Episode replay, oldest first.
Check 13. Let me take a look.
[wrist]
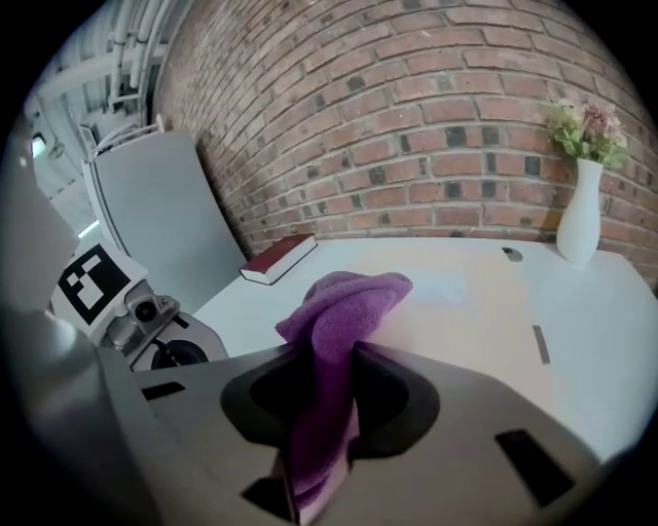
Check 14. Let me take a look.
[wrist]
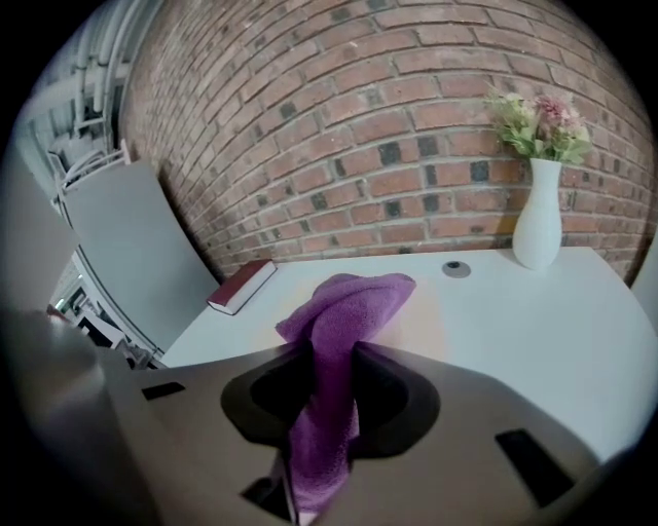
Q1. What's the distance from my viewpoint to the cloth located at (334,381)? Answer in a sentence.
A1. From the viewpoint of this photo, the cloth located at (334,381) is 9.0 cm away.

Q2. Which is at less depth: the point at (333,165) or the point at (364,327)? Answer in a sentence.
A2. Comparing the point at (333,165) with the point at (364,327), the nearer to the camera is the point at (364,327).

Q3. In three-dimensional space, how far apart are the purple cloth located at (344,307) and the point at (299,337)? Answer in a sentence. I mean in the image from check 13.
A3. The distance of the purple cloth located at (344,307) from the point at (299,337) is about 3.8 cm.

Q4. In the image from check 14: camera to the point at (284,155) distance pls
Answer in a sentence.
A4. The distance from the camera to the point at (284,155) is 34.3 cm.

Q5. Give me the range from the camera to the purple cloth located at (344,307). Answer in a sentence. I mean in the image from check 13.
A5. The camera sees the purple cloth located at (344,307) at a depth of 10.2 cm.

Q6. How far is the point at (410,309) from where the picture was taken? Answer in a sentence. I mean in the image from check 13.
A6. The distance from the camera to the point at (410,309) is 21.6 cm.

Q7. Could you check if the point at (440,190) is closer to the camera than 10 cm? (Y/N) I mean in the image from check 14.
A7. N.

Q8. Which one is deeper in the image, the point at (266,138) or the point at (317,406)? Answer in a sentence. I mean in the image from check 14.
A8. Of the point at (317,406) and the point at (266,138), the more distant from the viewpoint is the point at (266,138).

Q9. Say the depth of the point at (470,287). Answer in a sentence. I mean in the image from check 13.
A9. The point at (470,287) appears at a camera distance of 20.4 cm.

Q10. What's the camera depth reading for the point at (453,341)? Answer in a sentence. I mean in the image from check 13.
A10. From where the picture was taken, the point at (453,341) is about 15.3 cm away.

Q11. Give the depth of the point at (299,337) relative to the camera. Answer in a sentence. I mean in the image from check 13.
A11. The z-distance from the camera to the point at (299,337) is 10.0 cm.

